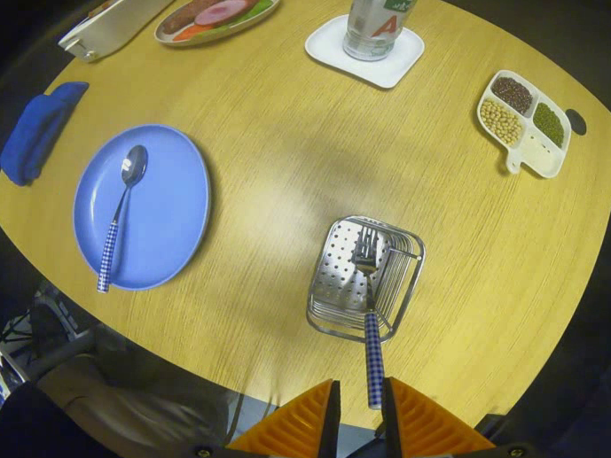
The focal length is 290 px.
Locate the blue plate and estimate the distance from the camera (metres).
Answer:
(172,205), 0.314 metres

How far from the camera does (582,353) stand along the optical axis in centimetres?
30.5

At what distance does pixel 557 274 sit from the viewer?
1.002 feet

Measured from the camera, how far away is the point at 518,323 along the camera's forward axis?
309mm

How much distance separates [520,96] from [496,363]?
0.458 m

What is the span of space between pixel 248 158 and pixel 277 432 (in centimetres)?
30.0

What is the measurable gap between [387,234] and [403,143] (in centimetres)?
12.6

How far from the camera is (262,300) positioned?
31.8 cm

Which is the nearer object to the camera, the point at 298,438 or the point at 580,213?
the point at 298,438

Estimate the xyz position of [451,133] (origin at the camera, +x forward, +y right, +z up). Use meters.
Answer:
(0.311, 0.171, 0.144)

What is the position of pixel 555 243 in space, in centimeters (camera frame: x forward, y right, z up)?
(30.5, 35.4, -0.8)

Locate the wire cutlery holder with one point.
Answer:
(403, 281)

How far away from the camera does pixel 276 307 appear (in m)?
0.318

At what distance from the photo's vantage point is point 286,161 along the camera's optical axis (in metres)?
0.317

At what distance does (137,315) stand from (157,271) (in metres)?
0.086

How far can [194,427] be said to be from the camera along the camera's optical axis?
0.372m

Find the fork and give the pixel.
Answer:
(372,329)

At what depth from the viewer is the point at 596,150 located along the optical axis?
11.52 inches

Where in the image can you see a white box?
(117, 18)

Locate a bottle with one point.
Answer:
[383,6]

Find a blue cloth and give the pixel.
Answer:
[39, 130]
